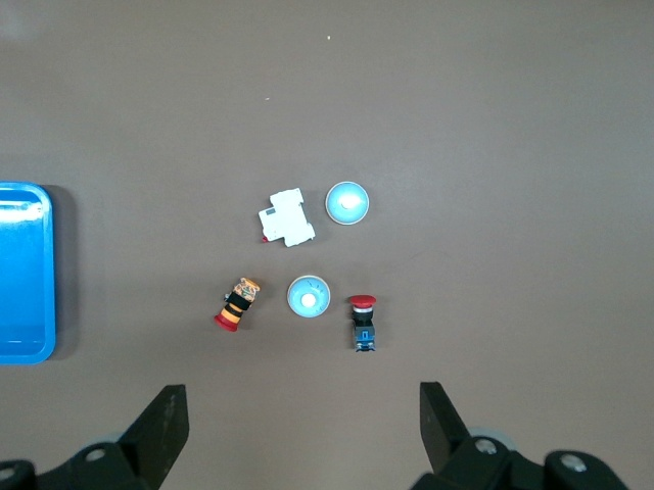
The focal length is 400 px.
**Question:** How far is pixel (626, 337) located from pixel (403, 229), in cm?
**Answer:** Around 39.9 cm.

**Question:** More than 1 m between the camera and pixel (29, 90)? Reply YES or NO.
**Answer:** NO.

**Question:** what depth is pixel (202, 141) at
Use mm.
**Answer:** About 586 mm from the camera.

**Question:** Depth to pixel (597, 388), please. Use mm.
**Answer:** Maybe 625 mm.

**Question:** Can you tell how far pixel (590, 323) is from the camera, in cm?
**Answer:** Somewhere near 61.8 cm.

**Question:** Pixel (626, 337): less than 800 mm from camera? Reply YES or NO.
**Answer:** YES.

